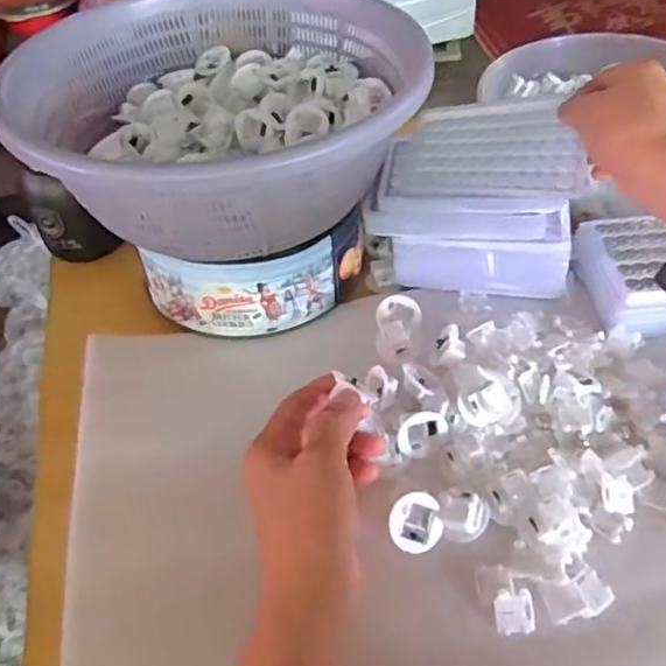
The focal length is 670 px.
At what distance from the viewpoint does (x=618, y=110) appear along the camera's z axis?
0.374m

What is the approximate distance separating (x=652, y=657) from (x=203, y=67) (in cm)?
52.5

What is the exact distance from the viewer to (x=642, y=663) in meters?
0.354

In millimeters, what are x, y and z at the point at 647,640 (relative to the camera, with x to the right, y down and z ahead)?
(163, 158, 359)

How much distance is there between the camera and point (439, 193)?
47.8cm

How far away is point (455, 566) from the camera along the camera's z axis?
0.390 m

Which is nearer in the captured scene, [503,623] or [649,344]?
[503,623]

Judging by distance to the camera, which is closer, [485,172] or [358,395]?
[358,395]

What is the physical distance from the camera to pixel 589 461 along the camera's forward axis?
0.414 metres

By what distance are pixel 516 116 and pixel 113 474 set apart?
0.378m

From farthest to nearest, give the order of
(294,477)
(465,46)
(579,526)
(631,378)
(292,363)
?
(465,46)
(292,363)
(631,378)
(579,526)
(294,477)

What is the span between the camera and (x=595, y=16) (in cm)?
233.3

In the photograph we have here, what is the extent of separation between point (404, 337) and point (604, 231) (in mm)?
181

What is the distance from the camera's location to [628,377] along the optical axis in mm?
465

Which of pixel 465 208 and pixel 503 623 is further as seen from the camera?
pixel 465 208

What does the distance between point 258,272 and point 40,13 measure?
6.397ft

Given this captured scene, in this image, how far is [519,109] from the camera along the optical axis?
49.8cm

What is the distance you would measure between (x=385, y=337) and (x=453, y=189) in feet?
0.384

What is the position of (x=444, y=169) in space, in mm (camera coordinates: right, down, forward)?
(83, -121, 488)

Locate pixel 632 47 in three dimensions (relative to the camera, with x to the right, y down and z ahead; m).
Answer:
(0.292, -0.278, 0.633)

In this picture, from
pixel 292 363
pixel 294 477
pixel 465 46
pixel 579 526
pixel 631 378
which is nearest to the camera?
pixel 294 477

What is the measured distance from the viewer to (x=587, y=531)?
0.395 metres

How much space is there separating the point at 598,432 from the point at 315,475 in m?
0.198
